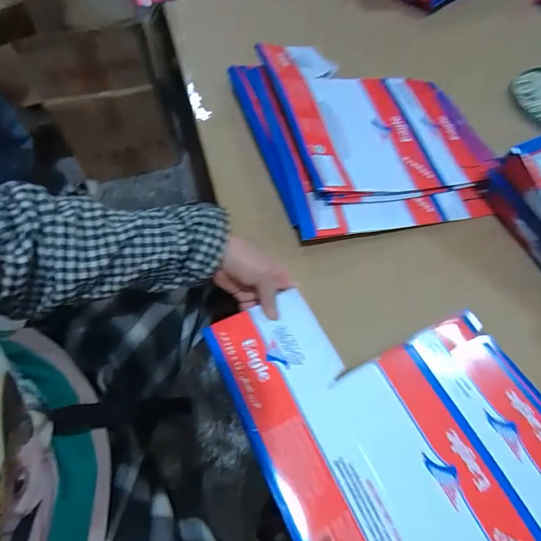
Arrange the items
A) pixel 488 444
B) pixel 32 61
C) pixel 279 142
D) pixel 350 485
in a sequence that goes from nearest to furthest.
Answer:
pixel 350 485 → pixel 488 444 → pixel 279 142 → pixel 32 61

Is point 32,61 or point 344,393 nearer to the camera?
point 344,393

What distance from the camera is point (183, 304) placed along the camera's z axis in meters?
0.487

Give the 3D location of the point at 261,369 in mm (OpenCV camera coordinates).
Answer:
(-9, 101, 374)

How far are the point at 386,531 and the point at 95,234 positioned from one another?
0.370 metres

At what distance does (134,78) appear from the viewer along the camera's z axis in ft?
3.879

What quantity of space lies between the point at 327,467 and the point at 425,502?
93 mm

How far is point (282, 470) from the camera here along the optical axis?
12.80 inches

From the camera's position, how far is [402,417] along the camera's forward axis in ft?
1.198

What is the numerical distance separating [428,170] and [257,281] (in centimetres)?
32.8

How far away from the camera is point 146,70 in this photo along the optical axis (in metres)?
1.178

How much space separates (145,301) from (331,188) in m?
0.283

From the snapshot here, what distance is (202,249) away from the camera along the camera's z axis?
1.198 ft

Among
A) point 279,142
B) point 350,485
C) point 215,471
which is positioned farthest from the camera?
point 215,471

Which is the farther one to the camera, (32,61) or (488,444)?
(32,61)

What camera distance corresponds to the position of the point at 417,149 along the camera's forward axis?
0.551m

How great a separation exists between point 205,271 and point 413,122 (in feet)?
1.375

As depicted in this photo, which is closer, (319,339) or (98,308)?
(319,339)

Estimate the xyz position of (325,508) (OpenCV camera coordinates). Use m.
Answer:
(0.048, 0.207, 0.316)

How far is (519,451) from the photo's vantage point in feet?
1.200

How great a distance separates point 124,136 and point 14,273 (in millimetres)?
1172

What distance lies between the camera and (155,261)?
35.9 cm

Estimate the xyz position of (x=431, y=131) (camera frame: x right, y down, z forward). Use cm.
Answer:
(25.2, -21.8, 57.2)
